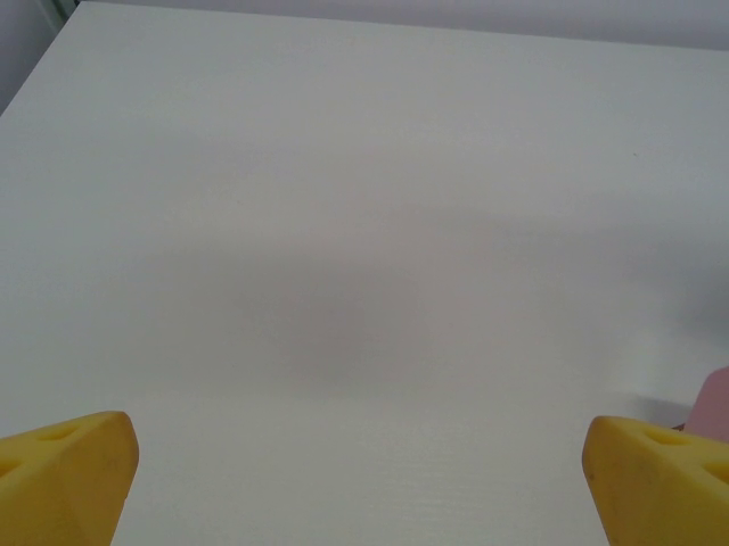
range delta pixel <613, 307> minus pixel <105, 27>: -12.3 centimetres
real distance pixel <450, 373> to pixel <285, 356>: 11.1 centimetres
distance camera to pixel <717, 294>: 33.8 centimetres
